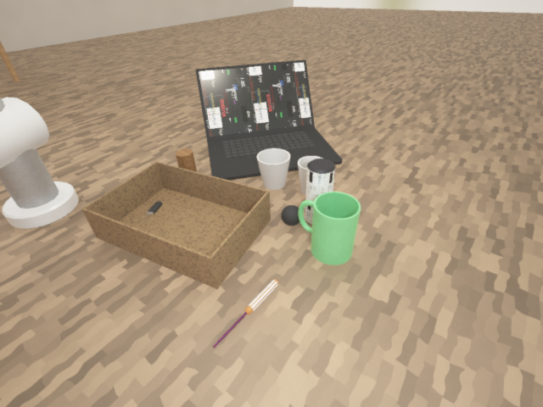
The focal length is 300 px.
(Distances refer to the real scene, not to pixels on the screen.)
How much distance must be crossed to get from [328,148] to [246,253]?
45.0 centimetres

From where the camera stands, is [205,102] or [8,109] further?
[205,102]

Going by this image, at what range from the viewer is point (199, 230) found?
0.626m

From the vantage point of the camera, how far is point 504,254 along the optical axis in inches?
21.73

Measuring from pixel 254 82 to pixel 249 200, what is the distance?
19.56 inches

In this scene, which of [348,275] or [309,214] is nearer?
[348,275]

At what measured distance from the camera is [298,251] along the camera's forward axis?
22.59 inches

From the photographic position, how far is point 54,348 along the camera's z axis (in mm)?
436

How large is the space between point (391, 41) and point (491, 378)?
7.846ft

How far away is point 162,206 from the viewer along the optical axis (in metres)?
0.695

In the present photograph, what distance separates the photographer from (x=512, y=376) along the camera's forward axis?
0.388 m

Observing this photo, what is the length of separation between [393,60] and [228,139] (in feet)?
4.367

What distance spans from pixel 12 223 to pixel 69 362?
0.395m

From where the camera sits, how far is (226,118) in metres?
0.955

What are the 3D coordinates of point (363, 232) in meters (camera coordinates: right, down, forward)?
(0.185, 0.059, 0.609)

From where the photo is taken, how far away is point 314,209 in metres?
0.511

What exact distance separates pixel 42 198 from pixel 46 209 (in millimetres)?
29

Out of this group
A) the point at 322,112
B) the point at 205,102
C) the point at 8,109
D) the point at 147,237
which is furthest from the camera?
the point at 322,112

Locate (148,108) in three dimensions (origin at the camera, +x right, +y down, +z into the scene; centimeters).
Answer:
(-50.1, -38.4, 122.9)

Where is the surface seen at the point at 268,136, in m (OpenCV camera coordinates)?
(-0.009, -0.210, 0.953)

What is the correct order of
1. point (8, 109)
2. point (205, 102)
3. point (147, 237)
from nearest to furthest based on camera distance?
point (147, 237) → point (8, 109) → point (205, 102)

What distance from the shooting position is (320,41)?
2.336m

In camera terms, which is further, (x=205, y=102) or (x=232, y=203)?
(x=205, y=102)
